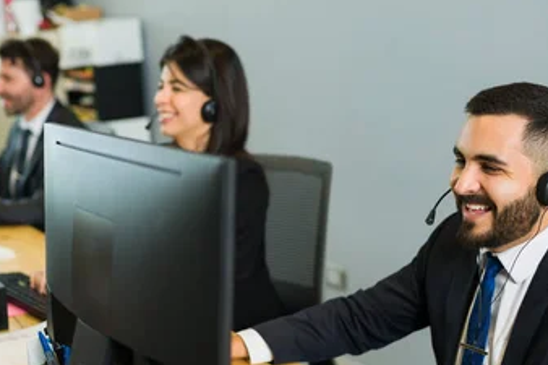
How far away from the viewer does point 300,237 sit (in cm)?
221

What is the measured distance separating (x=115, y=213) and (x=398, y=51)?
2.03 meters

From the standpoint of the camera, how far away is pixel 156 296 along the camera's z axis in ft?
3.13

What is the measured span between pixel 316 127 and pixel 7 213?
1.18m

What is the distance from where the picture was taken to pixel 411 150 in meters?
2.91

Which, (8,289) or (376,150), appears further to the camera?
(376,150)

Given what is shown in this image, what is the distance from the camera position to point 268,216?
229 cm

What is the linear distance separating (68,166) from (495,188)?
2.43 ft

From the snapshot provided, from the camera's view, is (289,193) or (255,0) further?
(255,0)

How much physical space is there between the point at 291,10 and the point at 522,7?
42.6 inches

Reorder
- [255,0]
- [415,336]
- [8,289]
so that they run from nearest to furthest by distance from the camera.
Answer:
1. [8,289]
2. [415,336]
3. [255,0]

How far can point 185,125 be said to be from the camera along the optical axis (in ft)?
8.22

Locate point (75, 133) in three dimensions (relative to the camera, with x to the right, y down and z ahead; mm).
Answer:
(-256, -63, 1134)

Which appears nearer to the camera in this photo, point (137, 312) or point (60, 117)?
point (137, 312)

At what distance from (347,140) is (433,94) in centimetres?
47

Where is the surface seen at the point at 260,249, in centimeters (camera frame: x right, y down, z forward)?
(-4, 17, 229)

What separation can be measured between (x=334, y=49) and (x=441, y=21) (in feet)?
1.73

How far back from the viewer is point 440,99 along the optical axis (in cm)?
278

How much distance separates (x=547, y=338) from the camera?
4.56ft

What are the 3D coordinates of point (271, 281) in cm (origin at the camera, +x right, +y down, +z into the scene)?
(-1, 26, 229)

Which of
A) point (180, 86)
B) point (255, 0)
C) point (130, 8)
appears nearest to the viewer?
point (180, 86)

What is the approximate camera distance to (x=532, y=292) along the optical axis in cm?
145

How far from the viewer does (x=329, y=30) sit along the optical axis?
10.4 ft
